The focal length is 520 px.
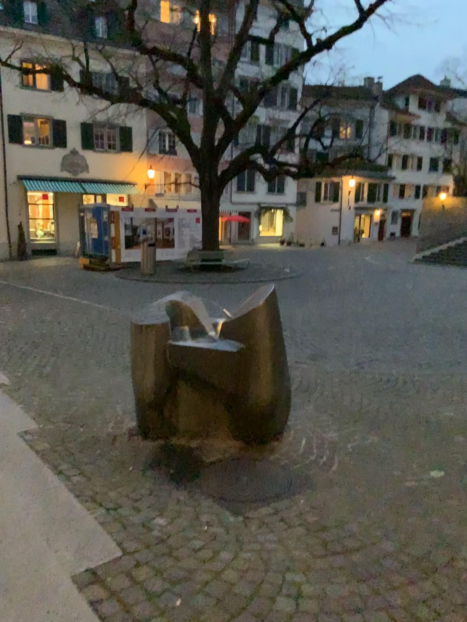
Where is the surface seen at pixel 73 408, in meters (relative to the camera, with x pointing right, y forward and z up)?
(-1.36, 4.41, -0.89)

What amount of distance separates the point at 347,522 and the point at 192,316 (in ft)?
6.65

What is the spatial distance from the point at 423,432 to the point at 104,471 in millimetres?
2556

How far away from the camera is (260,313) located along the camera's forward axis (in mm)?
3707

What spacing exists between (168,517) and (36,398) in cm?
230

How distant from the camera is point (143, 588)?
2088 mm

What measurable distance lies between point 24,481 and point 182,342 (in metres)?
1.36

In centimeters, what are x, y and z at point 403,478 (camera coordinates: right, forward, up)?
(111, 336, -114)

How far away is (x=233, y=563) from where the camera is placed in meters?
2.30

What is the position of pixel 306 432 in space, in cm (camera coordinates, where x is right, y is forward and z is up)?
(60, 419, -104)

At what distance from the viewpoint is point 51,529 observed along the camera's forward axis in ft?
7.99

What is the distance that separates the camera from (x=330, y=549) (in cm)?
246

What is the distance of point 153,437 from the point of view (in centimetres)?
386

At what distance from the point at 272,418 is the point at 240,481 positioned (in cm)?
58

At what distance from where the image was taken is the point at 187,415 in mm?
3846

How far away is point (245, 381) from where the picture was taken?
367 cm

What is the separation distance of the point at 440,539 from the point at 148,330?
7.47 ft

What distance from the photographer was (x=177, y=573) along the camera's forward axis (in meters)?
2.20
